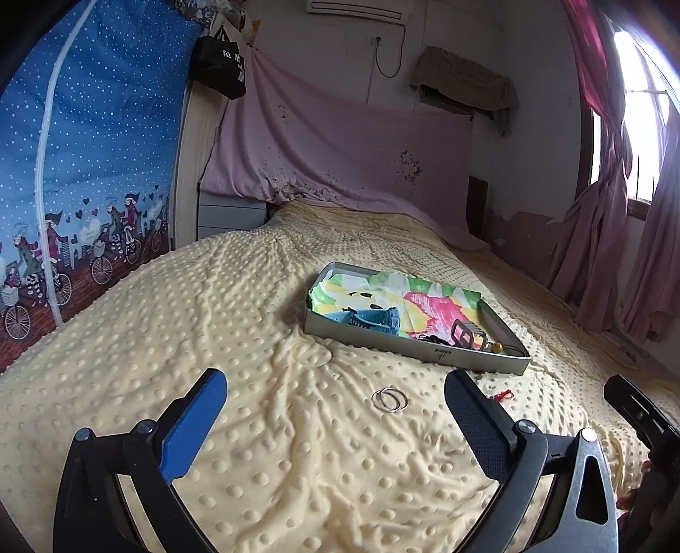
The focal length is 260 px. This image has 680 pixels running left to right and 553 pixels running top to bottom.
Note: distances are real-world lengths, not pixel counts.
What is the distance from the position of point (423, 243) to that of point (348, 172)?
0.73 m

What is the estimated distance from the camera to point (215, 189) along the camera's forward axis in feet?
4.11

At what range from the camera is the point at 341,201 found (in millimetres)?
1363

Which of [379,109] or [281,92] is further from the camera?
[379,109]

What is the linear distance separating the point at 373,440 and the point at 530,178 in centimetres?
176.9

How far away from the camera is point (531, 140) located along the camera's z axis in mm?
1107

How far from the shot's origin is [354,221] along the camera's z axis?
1.27 m

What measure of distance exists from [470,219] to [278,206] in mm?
1339

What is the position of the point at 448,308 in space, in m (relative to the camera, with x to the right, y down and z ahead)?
(0.234, 0.025, 0.508)

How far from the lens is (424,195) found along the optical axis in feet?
5.32

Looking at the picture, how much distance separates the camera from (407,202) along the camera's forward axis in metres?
1.40

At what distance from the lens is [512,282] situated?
104.6cm

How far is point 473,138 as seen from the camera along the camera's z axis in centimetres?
150.1

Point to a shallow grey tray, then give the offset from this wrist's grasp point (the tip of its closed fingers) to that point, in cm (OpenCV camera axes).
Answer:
(442, 353), offset (13.9, 3.9, 18.4)

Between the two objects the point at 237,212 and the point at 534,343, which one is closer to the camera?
the point at 534,343

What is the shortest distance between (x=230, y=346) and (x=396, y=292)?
0.36 meters

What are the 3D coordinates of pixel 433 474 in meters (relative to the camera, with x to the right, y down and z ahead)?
(0.082, 0.149, 0.171)

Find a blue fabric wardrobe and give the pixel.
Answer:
(85, 170)

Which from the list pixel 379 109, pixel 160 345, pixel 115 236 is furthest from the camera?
pixel 379 109
